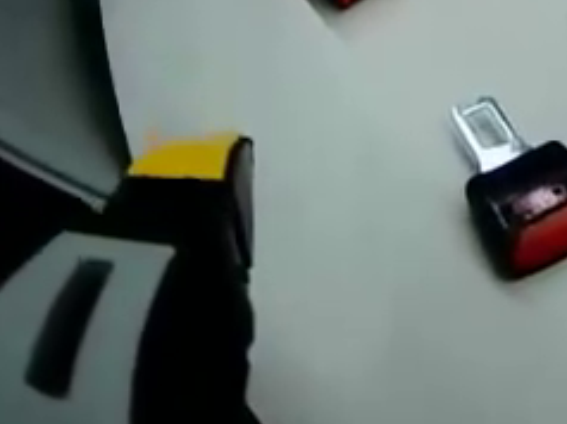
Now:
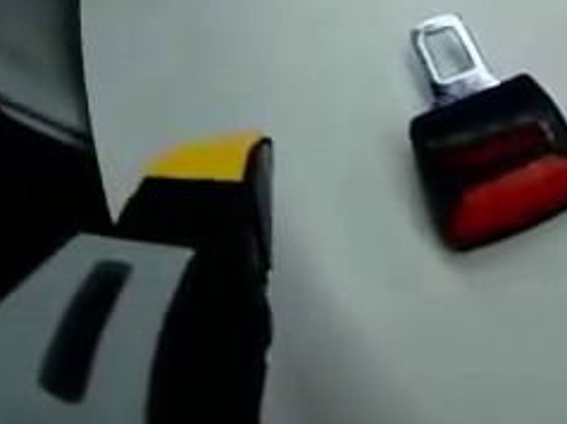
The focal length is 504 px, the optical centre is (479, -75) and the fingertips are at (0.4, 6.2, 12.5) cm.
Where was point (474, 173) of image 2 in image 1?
[520, 218]
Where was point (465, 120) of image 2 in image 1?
[511, 178]
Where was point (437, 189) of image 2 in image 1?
[489, 233]
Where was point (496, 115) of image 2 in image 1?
[535, 172]
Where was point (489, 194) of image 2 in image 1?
[533, 233]
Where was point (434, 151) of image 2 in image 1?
[488, 203]
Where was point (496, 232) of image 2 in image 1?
[540, 263]
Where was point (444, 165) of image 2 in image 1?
[496, 214]
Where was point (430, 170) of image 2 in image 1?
[483, 219]
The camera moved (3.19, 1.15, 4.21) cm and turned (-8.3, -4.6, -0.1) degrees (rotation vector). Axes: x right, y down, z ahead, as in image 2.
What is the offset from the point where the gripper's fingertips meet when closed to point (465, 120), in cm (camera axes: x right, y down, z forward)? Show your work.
Same point in image 1: (511, 178)
Lens distortion: large, but it has little effect on this depth
Without the rotation = (511, 178) rotated by (8.3, 4.6, 0.1) degrees = (549, 94)
Parallax in x = 549 − 465 = 84 px
Pixels from centre = 549 − 479 = 70 px
Depth = (focal length × move right − pixels from centre × move ahead) / parallax = (504 × 3.19 − 70 × 4.21) / 84 = (1607.76 − 294.7) / 84 = 1313.06 / 84 = 15.6 cm
Right of the camera ≈ -0.5 cm
Down from the camera ≈ 6.4 cm
Offset = (right, down, depth) − fingertips = (-0.5, 6.4, 15.6) − (0.4, 6.2, 12.5) = (-0.9, 0.2, 3.1) cm
Between the fingers? no
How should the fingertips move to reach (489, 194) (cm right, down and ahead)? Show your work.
Same point in image 1: (533, 233)
Lens distortion: too large to triangulate
Depth ≈ 13.1 cm
Right of the camera ≈ 0.3 cm
Down from the camera ≈ 7.8 cm
Offset = (right, down, depth) − fingertips = (0.3, 7.8, 13.1) − (0.4, 6.2, 12.5) = (-0.1, 1.6, 0.6) cm
Between the fingers? maybe
